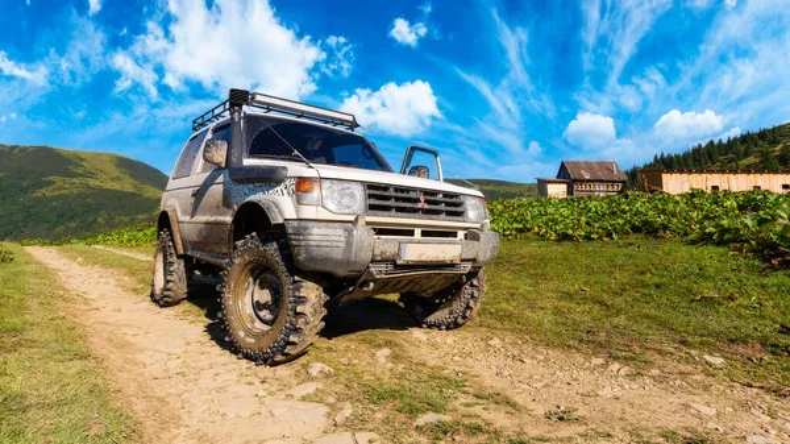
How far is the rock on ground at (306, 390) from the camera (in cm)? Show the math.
Opposite edges: (289, 395), (319, 382)
Real size: about 24.4 cm
Apparent size = sqrt((319 - 289)^2 + (395 - 382)^2) = 33 px
Focal length: about 450 px
Distance from the camera = focal length * real size / apparent size = 450 * 24.4 / 33 = 332.7 cm
